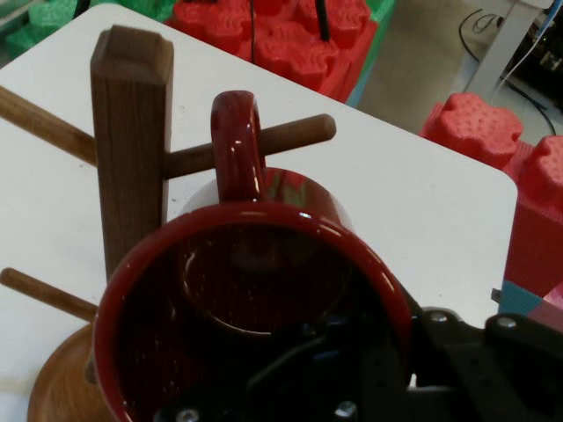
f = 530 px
Input: I want to know how far the point at 254,42 is from the camera.
Output: 0.811 m.
Input: hey which is further back, the point at 113,169 or the point at 473,45
Output: The point at 473,45.
Input: the point at 449,55 or the point at 197,25 nearer to camera
Output: The point at 197,25.
Input: Compared with the point at 385,83, is the point at 540,285 farther from the camera? Answer yes or no.
Output: No.
Input: how far between the point at 113,169 and the point at 473,45
Output: 1.923 m.
Input: Estimate the real-world distance between the point at 449,55 and the point at 197,25.
Output: 1.215 m.
